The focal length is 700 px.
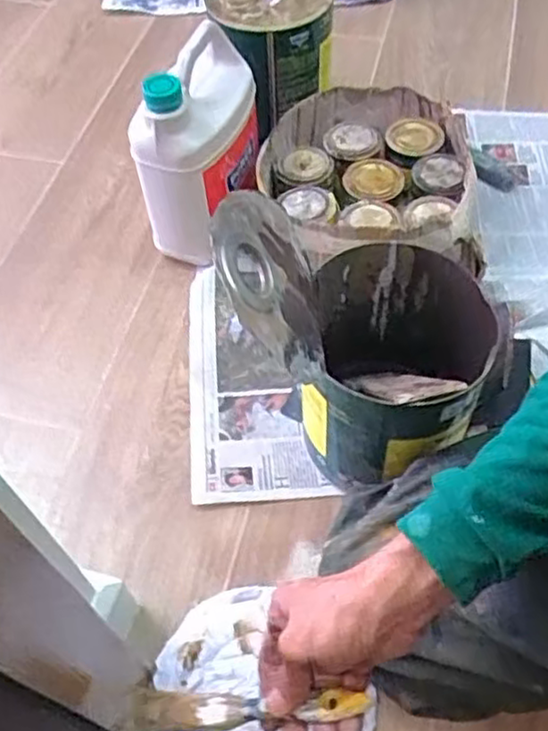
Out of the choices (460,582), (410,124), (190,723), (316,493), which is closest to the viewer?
(460,582)

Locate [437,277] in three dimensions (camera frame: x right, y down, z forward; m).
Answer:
(0.151, -0.082, 0.652)

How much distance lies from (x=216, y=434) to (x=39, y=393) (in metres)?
0.220

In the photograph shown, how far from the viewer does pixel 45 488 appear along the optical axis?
28.89 inches

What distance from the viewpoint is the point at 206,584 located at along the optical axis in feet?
2.250

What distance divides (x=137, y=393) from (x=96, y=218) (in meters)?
0.306

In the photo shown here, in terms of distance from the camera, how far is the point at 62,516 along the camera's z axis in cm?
71.2

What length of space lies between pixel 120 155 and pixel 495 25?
0.717m

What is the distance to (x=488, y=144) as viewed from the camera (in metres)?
1.020

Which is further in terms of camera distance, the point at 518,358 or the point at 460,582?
the point at 518,358

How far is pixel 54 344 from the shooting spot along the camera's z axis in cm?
84.8

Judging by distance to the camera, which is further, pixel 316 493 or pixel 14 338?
pixel 14 338

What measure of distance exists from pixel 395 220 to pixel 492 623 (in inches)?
18.51

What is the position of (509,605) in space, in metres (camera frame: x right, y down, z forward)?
(0.157, 0.160, 0.481)

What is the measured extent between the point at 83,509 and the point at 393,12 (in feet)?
3.355

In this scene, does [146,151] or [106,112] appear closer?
[146,151]

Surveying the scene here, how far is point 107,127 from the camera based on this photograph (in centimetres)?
111.6

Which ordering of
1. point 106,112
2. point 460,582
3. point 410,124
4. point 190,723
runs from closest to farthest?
point 460,582 < point 190,723 < point 410,124 < point 106,112

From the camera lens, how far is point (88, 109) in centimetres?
117.2

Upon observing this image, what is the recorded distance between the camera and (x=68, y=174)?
1.033m

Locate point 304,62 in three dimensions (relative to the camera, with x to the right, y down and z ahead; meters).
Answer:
(0.040, -0.398, 0.909)

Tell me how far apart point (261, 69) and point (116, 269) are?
31.3cm

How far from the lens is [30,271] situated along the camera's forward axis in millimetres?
873
